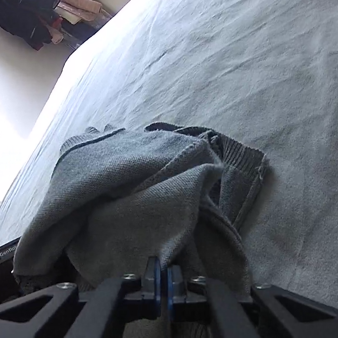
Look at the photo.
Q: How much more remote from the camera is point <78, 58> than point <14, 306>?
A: The extra depth of point <78, 58> over point <14, 306> is 1.36 m.
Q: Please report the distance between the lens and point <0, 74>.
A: The camera depth at point <0, 74> is 1.95 m.
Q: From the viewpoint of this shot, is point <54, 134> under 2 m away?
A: yes
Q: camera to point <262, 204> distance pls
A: The distance between the lens and point <262, 204> is 0.18 m.
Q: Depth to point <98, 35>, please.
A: Point <98, 35> has a depth from the camera of 1.44 m.
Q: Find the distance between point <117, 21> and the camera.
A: The camera depth at point <117, 21> is 1.22 m.
